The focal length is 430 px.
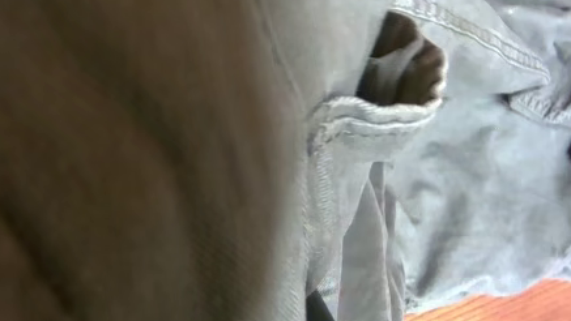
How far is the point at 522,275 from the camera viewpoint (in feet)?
1.128

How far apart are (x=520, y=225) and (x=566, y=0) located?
0.174 m

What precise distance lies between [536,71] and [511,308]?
226mm

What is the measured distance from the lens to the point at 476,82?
29.5 centimetres

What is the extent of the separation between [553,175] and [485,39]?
14.9 centimetres

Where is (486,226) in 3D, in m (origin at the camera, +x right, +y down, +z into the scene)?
(0.155, 0.050, 0.333)

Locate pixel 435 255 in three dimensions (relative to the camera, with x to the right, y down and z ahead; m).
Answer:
(0.113, 0.071, 0.326)

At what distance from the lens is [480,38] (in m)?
0.276

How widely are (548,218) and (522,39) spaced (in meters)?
0.148

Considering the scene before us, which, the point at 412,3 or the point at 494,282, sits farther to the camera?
the point at 494,282

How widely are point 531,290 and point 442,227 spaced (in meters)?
0.158

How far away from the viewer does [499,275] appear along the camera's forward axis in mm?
340

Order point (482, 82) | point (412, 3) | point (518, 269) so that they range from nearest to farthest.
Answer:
point (412, 3) < point (482, 82) < point (518, 269)

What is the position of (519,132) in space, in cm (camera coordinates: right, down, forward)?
(18.3, -2.2, 33.5)

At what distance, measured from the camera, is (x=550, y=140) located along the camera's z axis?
0.348 metres

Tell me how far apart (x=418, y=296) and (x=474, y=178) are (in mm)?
100

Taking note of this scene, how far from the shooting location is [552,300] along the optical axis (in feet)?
1.390

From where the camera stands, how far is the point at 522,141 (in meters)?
0.339

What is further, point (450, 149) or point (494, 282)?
point (494, 282)

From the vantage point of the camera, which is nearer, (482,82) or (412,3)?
(412,3)

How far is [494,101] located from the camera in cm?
31.4

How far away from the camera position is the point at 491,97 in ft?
1.021

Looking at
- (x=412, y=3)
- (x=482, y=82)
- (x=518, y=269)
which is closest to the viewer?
(x=412, y=3)
